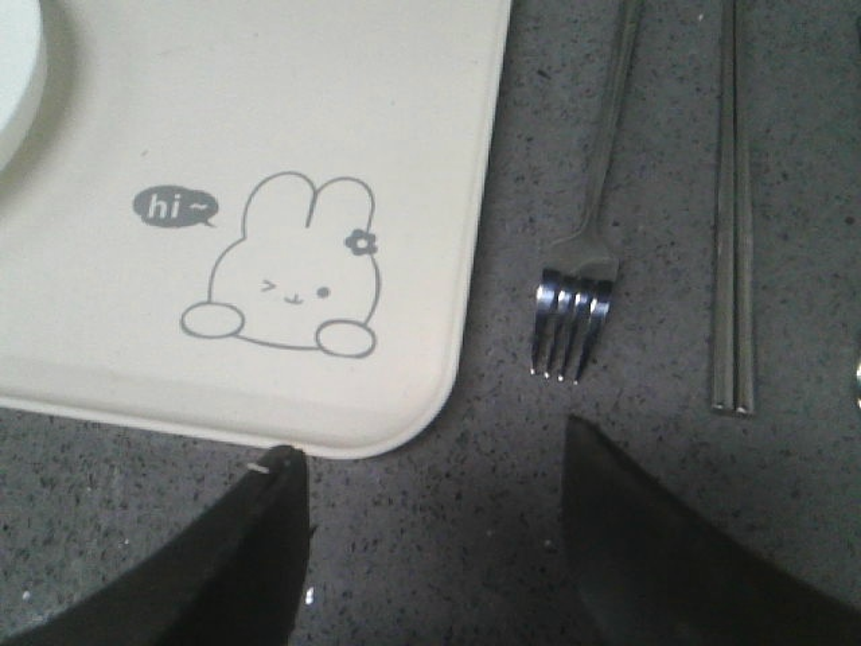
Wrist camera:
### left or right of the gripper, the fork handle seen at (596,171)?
right

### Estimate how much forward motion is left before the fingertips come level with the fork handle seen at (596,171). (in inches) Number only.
6.0

